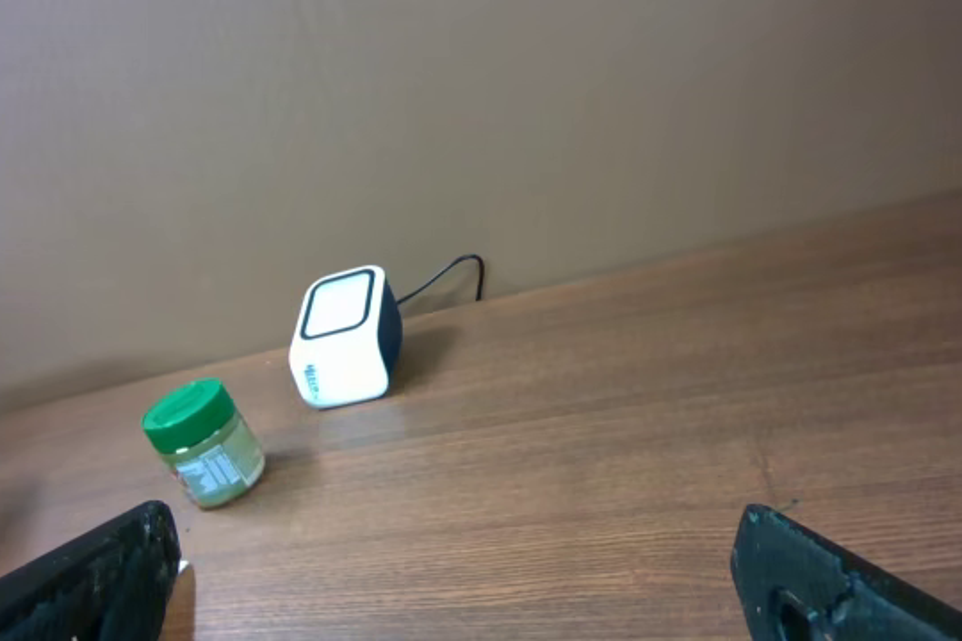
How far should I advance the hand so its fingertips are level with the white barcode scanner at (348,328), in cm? The white barcode scanner at (348,328): 40.0 centimeters.
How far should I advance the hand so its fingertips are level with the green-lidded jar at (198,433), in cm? The green-lidded jar at (198,433): 28.1 centimeters.
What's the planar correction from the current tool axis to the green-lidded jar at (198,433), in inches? The in-plane displacement from the gripper axis to the green-lidded jar at (198,433) amounts to 7.6 inches to the left and 7.3 inches down.
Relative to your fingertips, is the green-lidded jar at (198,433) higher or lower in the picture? The green-lidded jar at (198,433) is higher in the picture.
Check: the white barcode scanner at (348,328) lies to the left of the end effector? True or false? true
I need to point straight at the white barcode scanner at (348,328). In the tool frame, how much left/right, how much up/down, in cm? It's 10.0 centimeters to the left and 15.4 centimeters down in the gripper's frame.
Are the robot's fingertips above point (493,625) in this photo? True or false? True.
